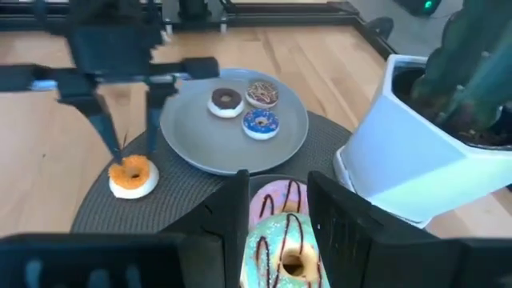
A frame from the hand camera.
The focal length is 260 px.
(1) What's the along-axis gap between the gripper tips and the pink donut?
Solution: 13.3 cm
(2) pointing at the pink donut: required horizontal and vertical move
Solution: Right by 1.6 cm / down by 8.8 cm
